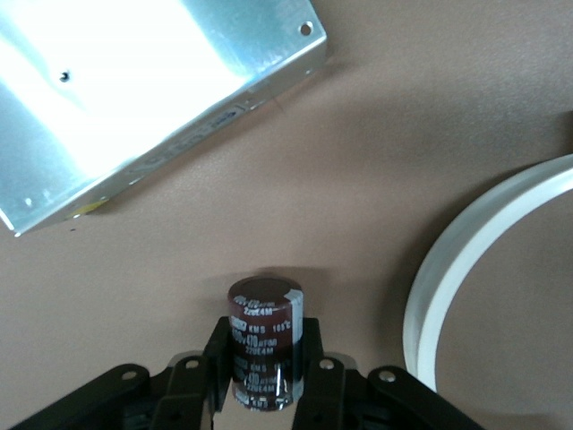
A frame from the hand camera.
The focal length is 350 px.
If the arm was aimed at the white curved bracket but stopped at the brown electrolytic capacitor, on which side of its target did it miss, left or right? left
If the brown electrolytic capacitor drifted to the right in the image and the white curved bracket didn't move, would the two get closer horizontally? yes
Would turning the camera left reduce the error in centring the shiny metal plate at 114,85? yes
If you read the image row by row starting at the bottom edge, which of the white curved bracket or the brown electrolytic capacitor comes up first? the brown electrolytic capacitor
